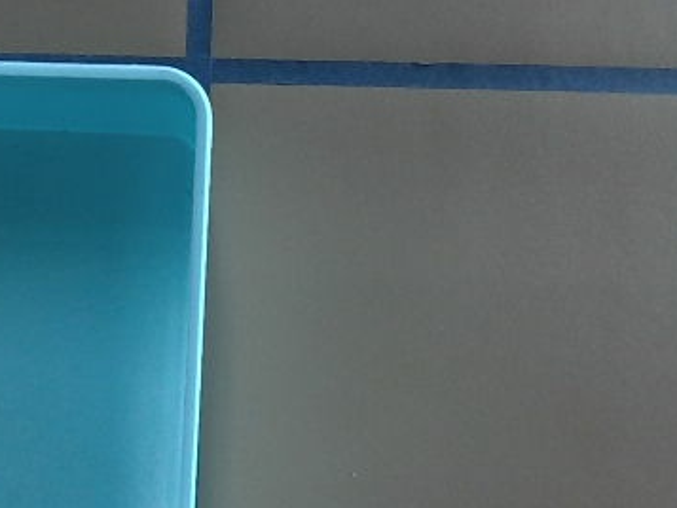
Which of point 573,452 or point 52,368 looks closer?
point 52,368

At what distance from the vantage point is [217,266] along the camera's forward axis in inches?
14.02

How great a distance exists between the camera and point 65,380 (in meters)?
0.349

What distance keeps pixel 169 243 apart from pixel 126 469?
94 mm

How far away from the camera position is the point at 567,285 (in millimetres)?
370

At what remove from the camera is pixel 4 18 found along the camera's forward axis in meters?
0.344

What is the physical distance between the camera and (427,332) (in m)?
0.365

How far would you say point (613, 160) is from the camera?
370mm

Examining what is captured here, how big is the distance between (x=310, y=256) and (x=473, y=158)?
3.06 inches

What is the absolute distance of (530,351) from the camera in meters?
0.370

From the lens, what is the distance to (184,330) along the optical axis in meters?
0.353

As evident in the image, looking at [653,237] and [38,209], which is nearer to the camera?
[38,209]

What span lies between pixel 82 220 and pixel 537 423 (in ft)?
0.668

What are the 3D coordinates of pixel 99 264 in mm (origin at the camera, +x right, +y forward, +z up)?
(-97, 349, -4)

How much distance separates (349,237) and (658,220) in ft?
0.414

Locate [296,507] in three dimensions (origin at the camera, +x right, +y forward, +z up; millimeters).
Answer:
(-17, 363, -104)

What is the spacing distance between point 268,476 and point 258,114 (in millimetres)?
149

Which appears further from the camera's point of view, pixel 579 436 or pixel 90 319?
pixel 579 436

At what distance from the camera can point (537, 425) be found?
0.371m

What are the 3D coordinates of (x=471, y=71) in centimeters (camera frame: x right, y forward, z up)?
(5.4, 36.3, 7.5)

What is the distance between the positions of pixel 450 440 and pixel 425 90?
0.144 metres
